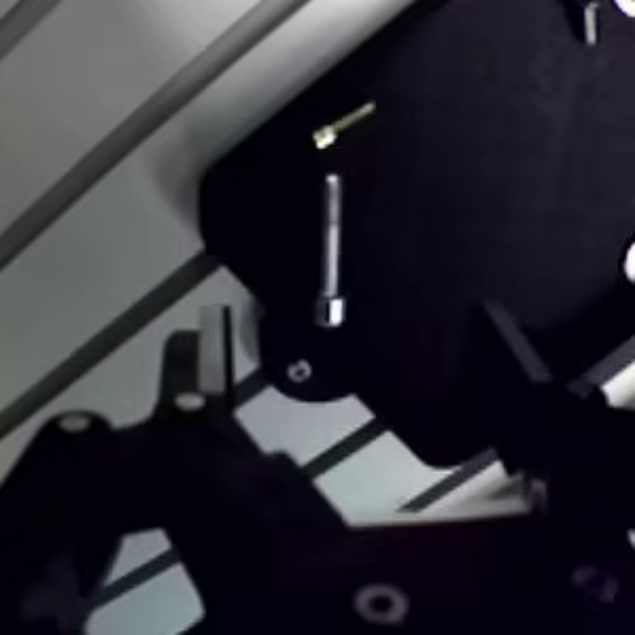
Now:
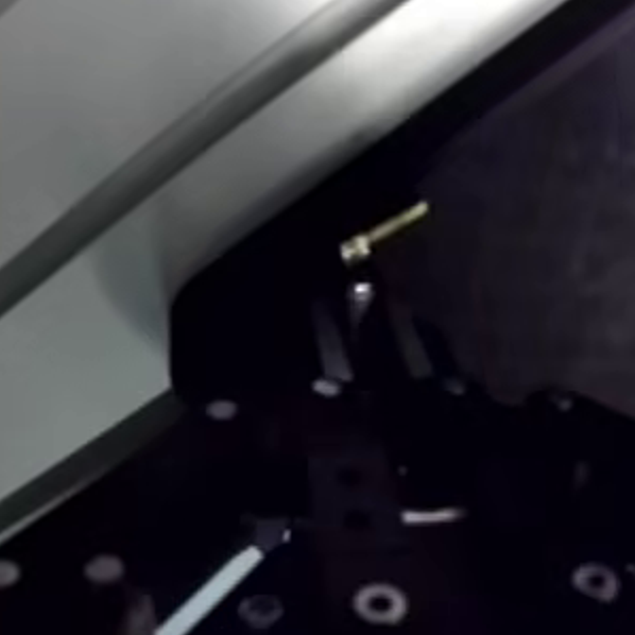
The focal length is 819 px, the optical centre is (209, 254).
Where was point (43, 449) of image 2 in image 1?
[106, 306]
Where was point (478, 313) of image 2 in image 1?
[422, 187]
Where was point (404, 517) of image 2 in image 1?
on the gripper
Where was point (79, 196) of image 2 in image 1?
[132, 109]
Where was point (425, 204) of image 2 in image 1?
[373, 103]
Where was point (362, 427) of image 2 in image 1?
on the gripper
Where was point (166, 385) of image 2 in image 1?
[199, 247]
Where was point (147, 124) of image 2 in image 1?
[178, 56]
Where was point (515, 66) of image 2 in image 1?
[429, 6]
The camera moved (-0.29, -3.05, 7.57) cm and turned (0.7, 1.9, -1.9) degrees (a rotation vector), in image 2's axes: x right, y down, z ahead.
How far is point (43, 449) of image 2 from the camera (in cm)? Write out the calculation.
In image 1: (106, 306)
Lens distortion: too large to triangulate
Estimated depth ≈ 20.5 cm
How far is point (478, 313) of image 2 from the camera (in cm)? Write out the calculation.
In image 1: (422, 187)
Lens distortion: too large to triangulate
Estimated depth ≈ 18.7 cm
